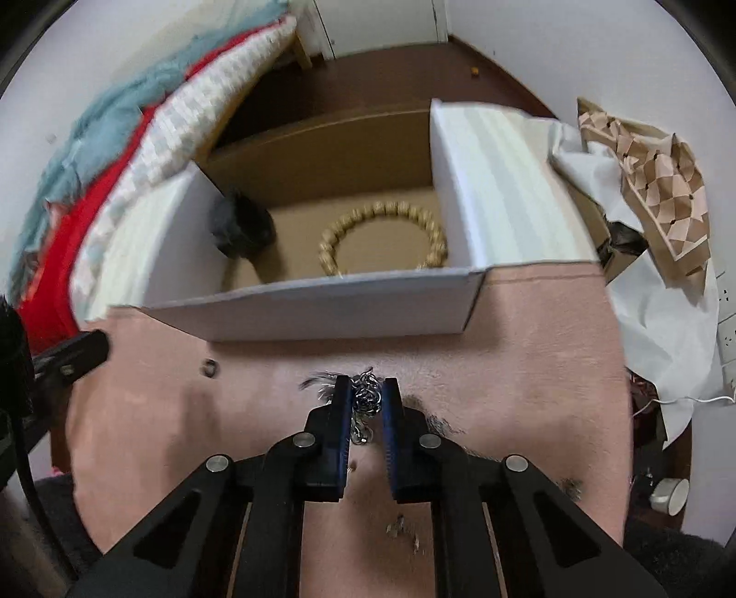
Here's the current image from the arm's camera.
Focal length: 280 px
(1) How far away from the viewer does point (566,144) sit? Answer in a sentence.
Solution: Point (566,144) sits 47.2 centimeters from the camera.
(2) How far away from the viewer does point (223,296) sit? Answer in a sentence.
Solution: Point (223,296) sits 10.8 centimeters from the camera.
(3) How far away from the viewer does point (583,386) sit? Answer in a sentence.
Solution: Point (583,386) sits 12.3 centimeters from the camera.
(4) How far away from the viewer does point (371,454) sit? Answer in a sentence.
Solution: Point (371,454) sits 13.8 centimeters from the camera.
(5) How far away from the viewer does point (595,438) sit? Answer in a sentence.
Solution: Point (595,438) sits 11.0 centimeters from the camera.
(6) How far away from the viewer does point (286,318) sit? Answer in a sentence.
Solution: Point (286,318) sits 13.0 centimeters from the camera.
